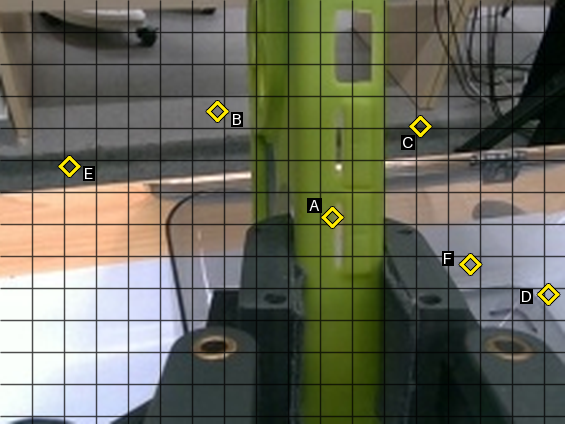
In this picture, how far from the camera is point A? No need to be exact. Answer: 9 centimeters
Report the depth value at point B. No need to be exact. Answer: 162 centimeters
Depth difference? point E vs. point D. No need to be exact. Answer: 102 centimeters
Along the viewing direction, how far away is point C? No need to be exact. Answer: 174 centimeters
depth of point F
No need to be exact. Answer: 34 centimeters
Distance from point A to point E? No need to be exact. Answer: 139 centimeters
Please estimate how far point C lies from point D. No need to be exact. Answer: 146 centimeters
